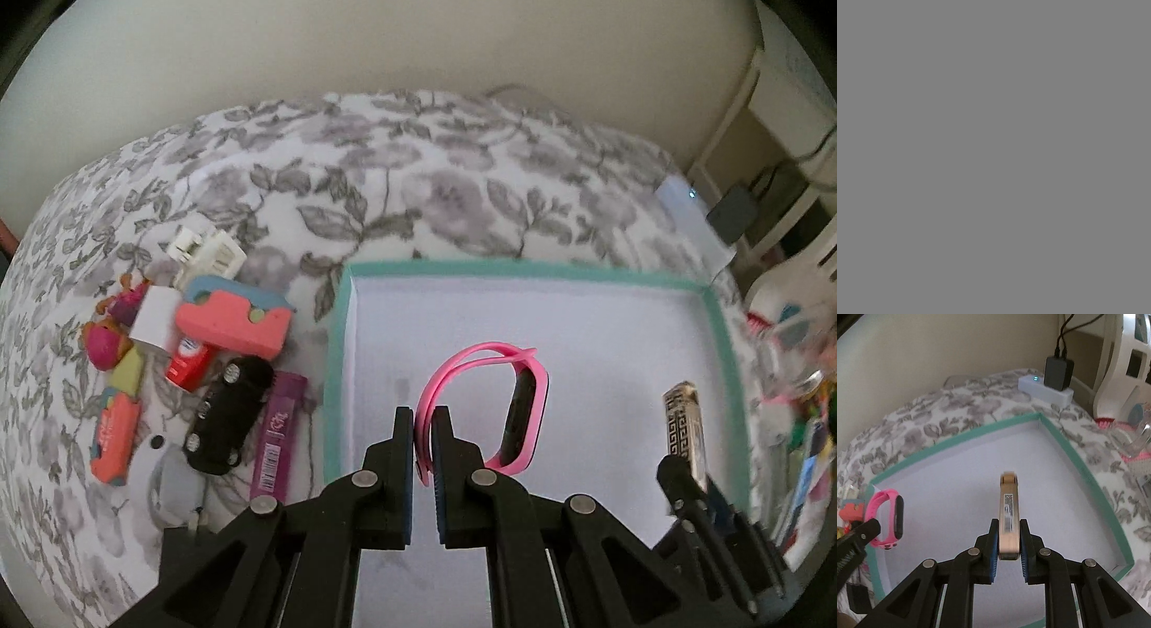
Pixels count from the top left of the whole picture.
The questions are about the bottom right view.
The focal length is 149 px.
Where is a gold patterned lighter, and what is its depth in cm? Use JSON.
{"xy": [1009, 507], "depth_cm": 11.6}
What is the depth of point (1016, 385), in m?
0.298
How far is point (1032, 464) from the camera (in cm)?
18.8
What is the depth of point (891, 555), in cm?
13.8
